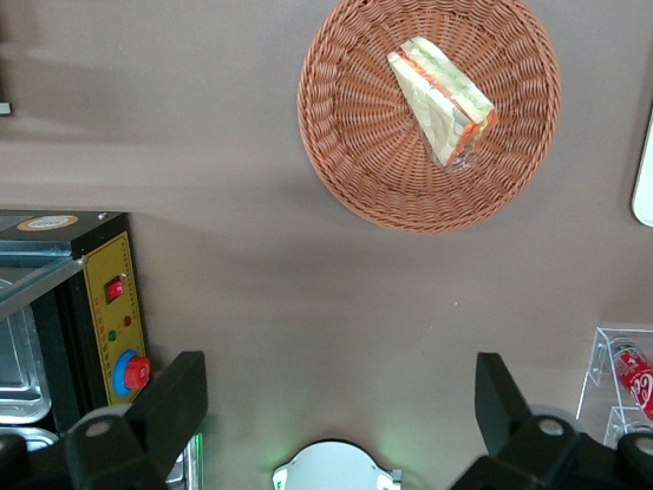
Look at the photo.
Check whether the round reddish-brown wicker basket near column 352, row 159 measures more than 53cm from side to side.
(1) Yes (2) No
2
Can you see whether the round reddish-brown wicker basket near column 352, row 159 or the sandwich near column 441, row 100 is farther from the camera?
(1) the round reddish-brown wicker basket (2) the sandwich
1
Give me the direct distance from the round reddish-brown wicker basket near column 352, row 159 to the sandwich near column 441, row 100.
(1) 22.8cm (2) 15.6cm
2
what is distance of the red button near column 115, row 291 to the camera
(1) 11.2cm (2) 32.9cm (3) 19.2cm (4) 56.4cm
4
